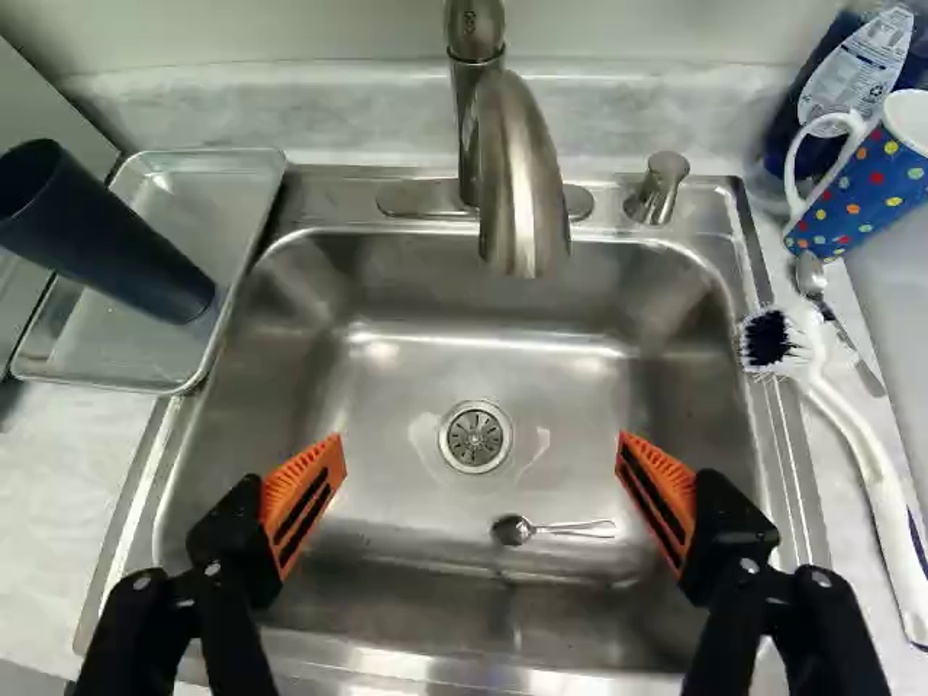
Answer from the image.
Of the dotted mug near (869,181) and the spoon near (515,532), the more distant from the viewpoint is the spoon.
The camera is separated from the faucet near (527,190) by 17.7 centimetres.
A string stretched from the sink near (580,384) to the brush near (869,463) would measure 32.2 centimetres.
